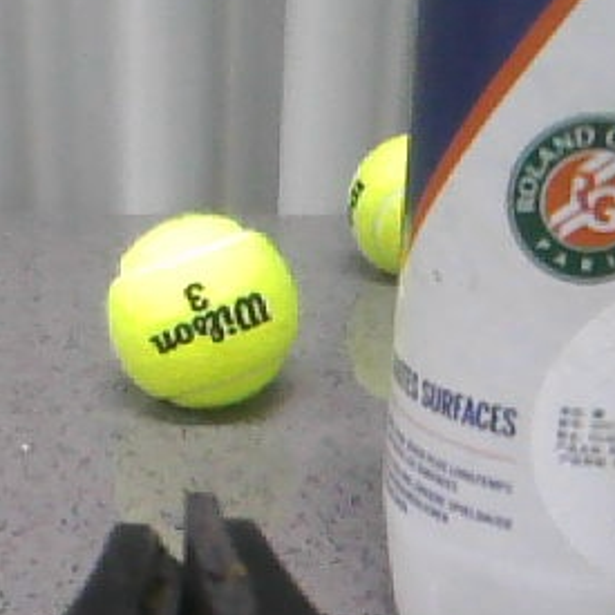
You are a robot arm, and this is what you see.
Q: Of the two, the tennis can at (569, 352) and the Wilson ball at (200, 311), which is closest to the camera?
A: tennis can
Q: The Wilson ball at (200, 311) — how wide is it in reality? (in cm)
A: 7
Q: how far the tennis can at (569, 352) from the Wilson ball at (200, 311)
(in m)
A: 0.17
